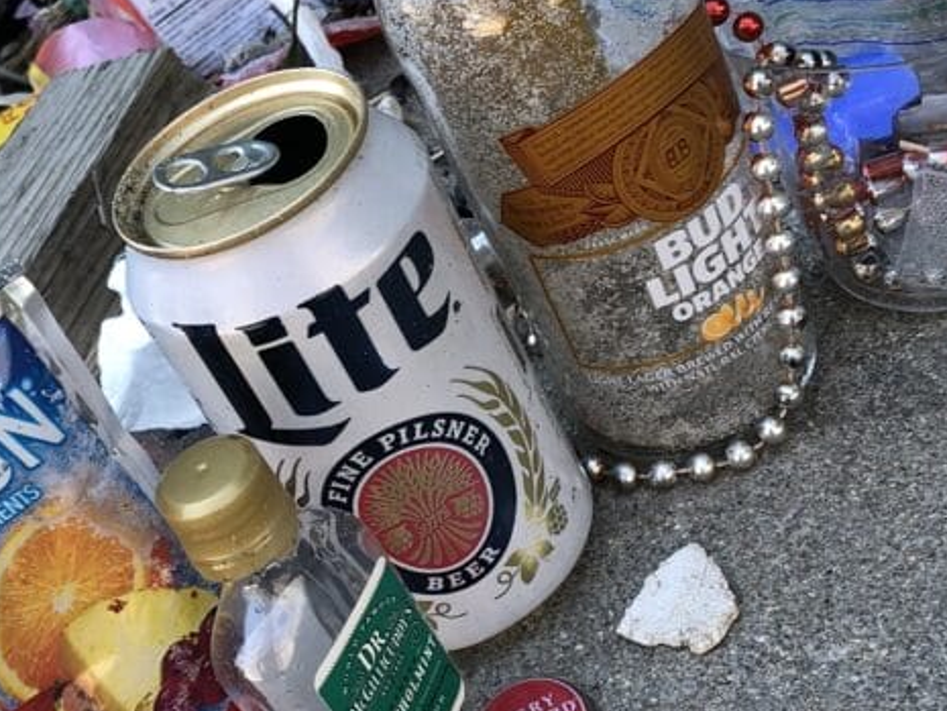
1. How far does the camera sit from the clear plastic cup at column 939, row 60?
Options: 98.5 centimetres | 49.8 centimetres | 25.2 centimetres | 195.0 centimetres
49.8 centimetres
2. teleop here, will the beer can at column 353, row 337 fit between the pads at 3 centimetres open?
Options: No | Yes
No
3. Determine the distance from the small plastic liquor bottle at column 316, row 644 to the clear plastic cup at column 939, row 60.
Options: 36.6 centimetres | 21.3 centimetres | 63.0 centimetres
21.3 centimetres
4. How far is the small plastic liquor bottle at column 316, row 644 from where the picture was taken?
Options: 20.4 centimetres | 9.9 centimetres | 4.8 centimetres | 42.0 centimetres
42.0 centimetres
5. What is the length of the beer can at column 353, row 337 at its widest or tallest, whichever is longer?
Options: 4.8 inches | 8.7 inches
4.8 inches
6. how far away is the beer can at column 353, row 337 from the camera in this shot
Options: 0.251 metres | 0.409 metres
0.409 metres
